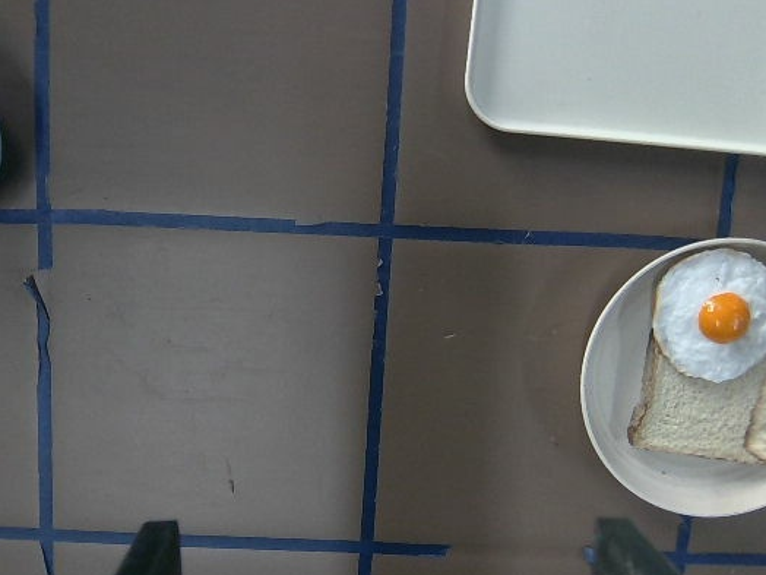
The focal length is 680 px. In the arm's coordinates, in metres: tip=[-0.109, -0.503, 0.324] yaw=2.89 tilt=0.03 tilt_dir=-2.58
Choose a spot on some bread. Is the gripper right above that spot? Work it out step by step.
Bread: pixel (686, 414)
Going straight down, the gripper lands at: (340, 330)
Gap right in the image ≈ 0.246 m
Gap up in the image ≈ -0.065 m
Image right, in the arm's axes = (cos(yaw), sin(yaw)) = (cos(2.89), sin(2.89)) = (-0.969, 0.249)
Image up, in the arm's axes = (-sin(yaw), cos(yaw)) = (-0.249, -0.969)
Move = gap right · image right + gap up · image up = 0.246 · (-0.969, 0.249) + (-0.065) · (-0.249, -0.969) = (-0.222, 0.124) m
New position = tip + move = (-0.109, -0.503) + (-0.222, 0.124) = (-0.331, -0.379) m
Length of the move = √((-0.222)² + 0.124²) = 0.254 m
Lined up (within 0.02 m)? 0.254 ≥ 0.02, so no
